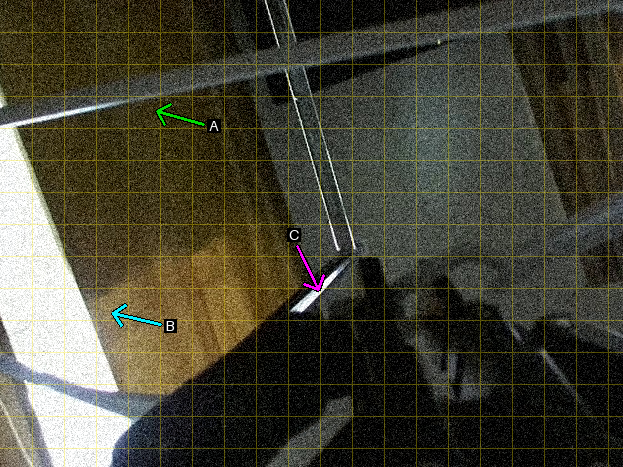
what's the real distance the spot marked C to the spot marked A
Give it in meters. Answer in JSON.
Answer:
{"answer_m": 1.15}
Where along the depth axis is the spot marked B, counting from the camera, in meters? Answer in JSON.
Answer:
{"answer_m": 1.22}
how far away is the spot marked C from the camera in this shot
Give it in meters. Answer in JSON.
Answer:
{"answer_m": 0.51}
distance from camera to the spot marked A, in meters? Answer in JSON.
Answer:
{"answer_m": 1.46}
